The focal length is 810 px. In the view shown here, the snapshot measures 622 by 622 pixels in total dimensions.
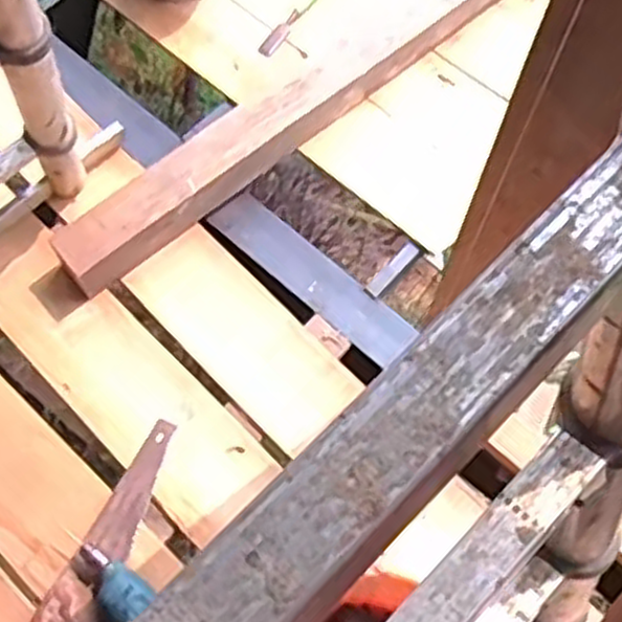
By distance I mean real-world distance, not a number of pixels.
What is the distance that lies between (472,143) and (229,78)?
1.717 feet

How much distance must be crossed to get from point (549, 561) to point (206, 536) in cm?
67.3

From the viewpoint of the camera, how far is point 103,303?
148.1cm

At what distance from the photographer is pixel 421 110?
169.6cm

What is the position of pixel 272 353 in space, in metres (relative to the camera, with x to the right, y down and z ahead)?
(-0.070, 0.077, 1.482)

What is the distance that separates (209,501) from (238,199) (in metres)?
0.582

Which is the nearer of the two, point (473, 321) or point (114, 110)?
point (473, 321)

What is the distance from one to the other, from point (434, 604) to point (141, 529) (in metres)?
0.898

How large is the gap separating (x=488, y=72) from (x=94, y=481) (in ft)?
3.765

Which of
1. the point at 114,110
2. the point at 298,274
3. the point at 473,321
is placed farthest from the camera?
the point at 114,110

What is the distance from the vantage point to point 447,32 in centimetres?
173.4

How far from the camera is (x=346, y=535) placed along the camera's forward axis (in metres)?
0.264

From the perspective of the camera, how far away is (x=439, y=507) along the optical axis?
1.357 metres

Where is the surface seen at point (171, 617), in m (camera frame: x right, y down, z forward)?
(-0.044, 0.097, 0.258)

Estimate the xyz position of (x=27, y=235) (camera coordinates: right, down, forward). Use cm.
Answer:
(-54.6, -14.6, 154.9)

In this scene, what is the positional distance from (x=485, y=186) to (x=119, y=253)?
31.43 inches

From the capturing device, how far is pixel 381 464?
275mm

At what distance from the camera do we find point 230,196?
1.558 meters

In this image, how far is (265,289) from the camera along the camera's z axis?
1.501 metres

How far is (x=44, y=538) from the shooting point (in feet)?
4.297

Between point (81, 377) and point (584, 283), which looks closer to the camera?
point (584, 283)

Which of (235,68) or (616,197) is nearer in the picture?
(616,197)

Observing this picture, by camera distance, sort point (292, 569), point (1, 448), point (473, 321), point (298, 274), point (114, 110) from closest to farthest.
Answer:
point (292, 569)
point (473, 321)
point (1, 448)
point (298, 274)
point (114, 110)
